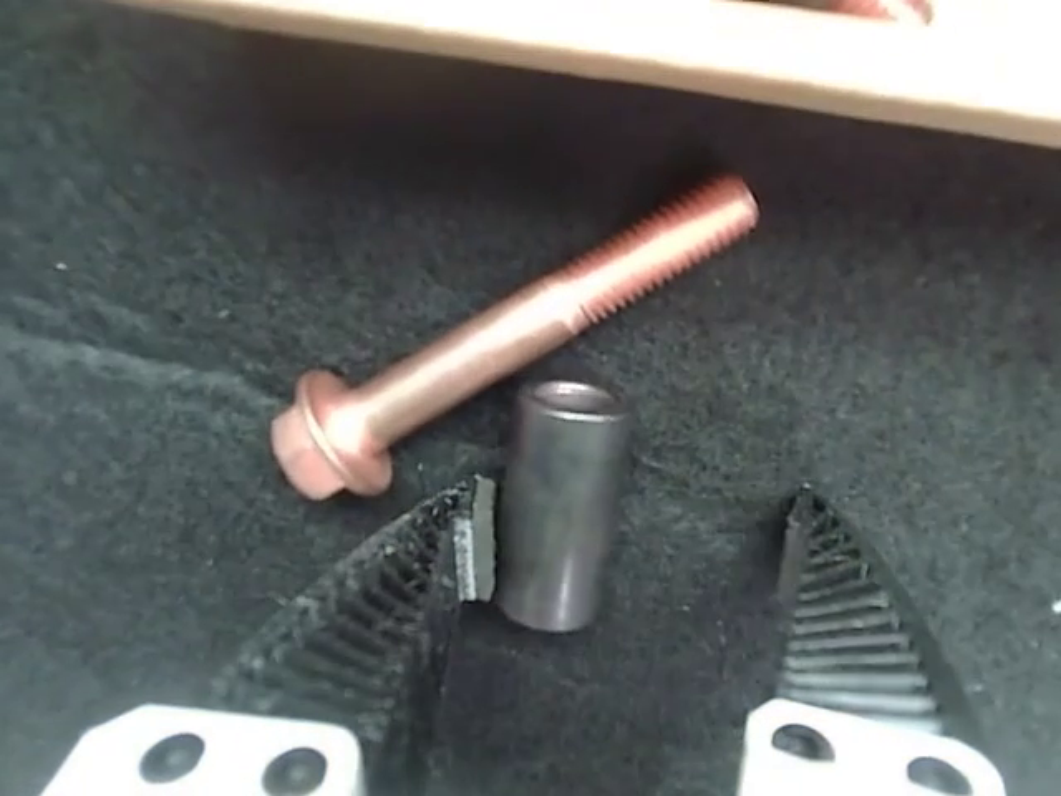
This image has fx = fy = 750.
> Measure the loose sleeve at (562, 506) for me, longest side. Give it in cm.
~4.3 cm.
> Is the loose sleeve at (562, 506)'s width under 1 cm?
No.
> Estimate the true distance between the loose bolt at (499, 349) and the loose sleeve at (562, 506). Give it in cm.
~2.9 cm.
